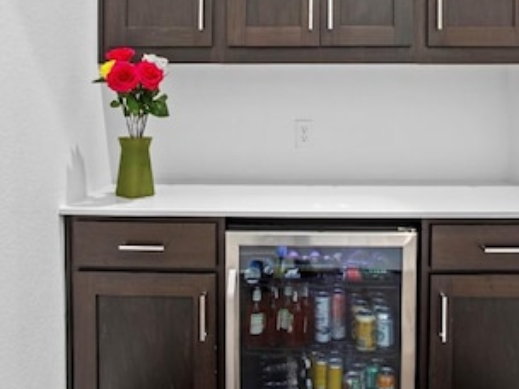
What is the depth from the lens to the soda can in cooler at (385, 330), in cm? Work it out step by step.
Opposite edges: (384, 306), (385, 348)
Physical span across the line of sight ≈ 13.8 cm
Span in the image = sqrt((385 - 384)^2 + (348 - 306)^2) = 42 px
Focal length ≈ 640 px
Depth = focal length * physical span / span in the image = 640 * 13.8 / 42 = 210.3 cm
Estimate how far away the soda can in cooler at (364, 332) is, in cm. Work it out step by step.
Opposite edges: (364, 308), (364, 351)
Physical span across the line of sight ≈ 13.8 cm
Span in the image = 351 - 308 = 43 px
Depth = focal length * physical span / span in the image = 640 * 13.8 / 43 = 205.4 cm
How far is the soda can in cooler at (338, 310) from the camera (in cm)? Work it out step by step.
Opposite edges: (339, 287), (339, 340)
Physical span across the line of sight ≈ 17.4 cm
Span in the image = 340 - 287 = 53 px
Depth = focal length * physical span / span in the image = 640 * 17.4 / 53 = 210.1 cm
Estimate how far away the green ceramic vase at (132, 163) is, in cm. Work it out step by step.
Opposite edges: (135, 136), (134, 198)
Physical span across the line of sight ≈ 21.7 cm
Span in the image = sqrt((135 - 134)^2 + (198 - 136)^2) = 62 px
Depth = focal length * physical span / span in the image = 640 * 21.7 / 62 = 224.0 cm
